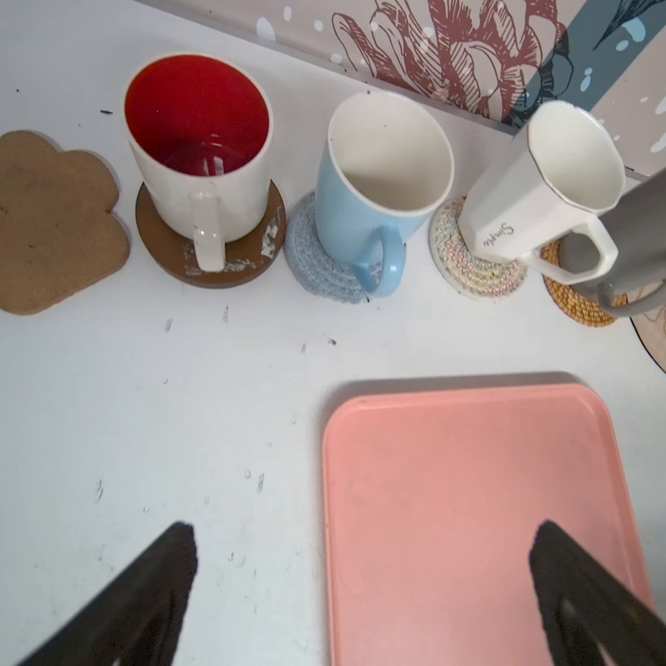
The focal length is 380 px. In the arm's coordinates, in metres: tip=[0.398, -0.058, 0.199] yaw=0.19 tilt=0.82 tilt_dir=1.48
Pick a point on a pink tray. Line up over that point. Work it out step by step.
Pink tray: pixel (448, 468)
Going straight down, the gripper lands at: (280, 486)
Error right in the image ≈ 0.130 m
Error up in the image ≈ 0.010 m
Image right, in the arm's axes = (cos(yaw), sin(yaw)) = (cos(0.19), sin(0.19)) = (0.982, 0.189)
Image up, in the arm's axes = (-sin(yaw), cos(yaw)) = (-0.189, 0.982)
Move = error right × image right + error up × image up = 0.130 × (0.982, 0.189) + 0.010 × (-0.189, 0.982) = (0.126, 0.034) m
Target = tip + move = (0.398, -0.058) + (0.126, 0.034) = (0.524, -0.024) m
Length of the move = √(0.126² + 0.034²) = 0.131 m
Lined up to begin with (within 0.02 m)? 0.131 ≥ 0.02, so no
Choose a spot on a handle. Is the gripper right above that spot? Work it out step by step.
Handle: pixel (388, 237)
Going straight down, the gripper lands at: (280, 486)
Error right in the image ≈ 0.045 m
Error up in the image ≈ 0.135 m
Image right, in the arm's axes = (cos(yaw), sin(yaw)) = (cos(0.19), sin(0.19)) = (0.982, 0.189)
Image up, in the arm's axes = (-sin(yaw), cos(yaw)) = (-0.189, 0.982)
Move = error right × image right + error up × image up = 0.045 × (0.982, 0.189) + 0.135 × (-0.189, 0.982) = (0.019, 0.141) m
Target = tip + move = (0.398, -0.058) + (0.019, 0.141) = (0.417, 0.083) m
Length of the move = √(0.019² + 0.141²) = 0.142 m
Lined up (within 0.02 m)? 0.142 ≥ 0.02, so no
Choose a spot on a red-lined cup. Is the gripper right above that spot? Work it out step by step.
Red-lined cup: pixel (196, 107)
Going straight down, the gripper lands at: (280, 486)
Error right in the image ≈ -0.076 m
Error up in the image ≈ 0.229 m
Image right, in the arm's axes = (cos(yaw), sin(yaw)) = (cos(0.19), sin(0.19)) = (0.982, 0.189)
Image up, in the arm's axes = (-sin(yaw), cos(yaw)) = (-0.189, 0.982)
Move = error right × image right + error up × image up = -0.076 × (0.982, 0.189) + 0.229 × (-0.189, 0.982) = (-0.118, 0.211) m
Target = tip + move = (0.398, -0.058) + (-0.118, 0.211) = (0.280, 0.153) m
Length of the move = √((-0.118)² + 0.211²) = 0.242 m
Lined up (within 0.02 m)? 0.242 ≥ 0.02, so no
